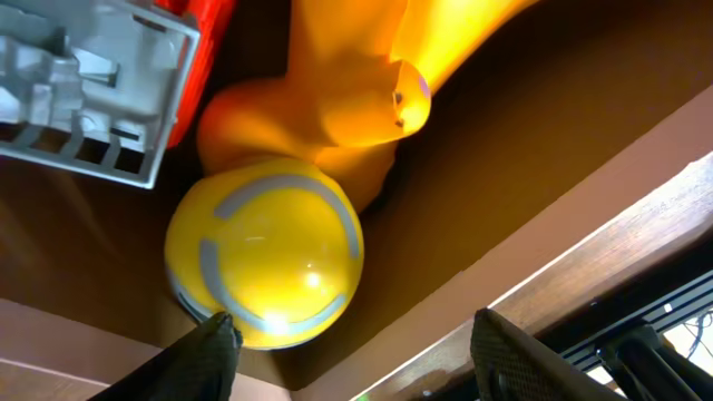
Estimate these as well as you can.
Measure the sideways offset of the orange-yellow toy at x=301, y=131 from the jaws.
1.5 cm to the left

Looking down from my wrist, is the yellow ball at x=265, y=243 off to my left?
Yes

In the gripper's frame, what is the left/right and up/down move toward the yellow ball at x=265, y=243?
2.3 cm to the left, 2.0 cm up

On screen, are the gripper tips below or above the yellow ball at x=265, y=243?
Below

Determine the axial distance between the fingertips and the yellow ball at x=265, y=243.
Around 1.0 cm

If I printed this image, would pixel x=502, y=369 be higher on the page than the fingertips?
No

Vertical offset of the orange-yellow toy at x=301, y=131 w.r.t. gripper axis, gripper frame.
4.4 cm up

